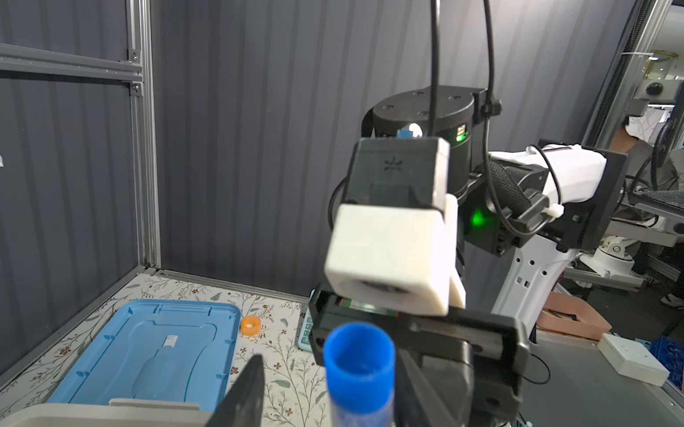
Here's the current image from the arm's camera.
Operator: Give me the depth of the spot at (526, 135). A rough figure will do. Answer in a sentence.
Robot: The camera sees the spot at (526, 135) at a depth of 67 centimetres.
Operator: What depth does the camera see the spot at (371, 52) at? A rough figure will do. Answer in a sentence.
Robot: The distance from the camera to the spot at (371, 52) comes out to 62 centimetres.
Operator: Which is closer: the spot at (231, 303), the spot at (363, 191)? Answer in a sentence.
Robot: Comparing the spot at (231, 303) with the spot at (363, 191), the nearer to the camera is the spot at (363, 191).
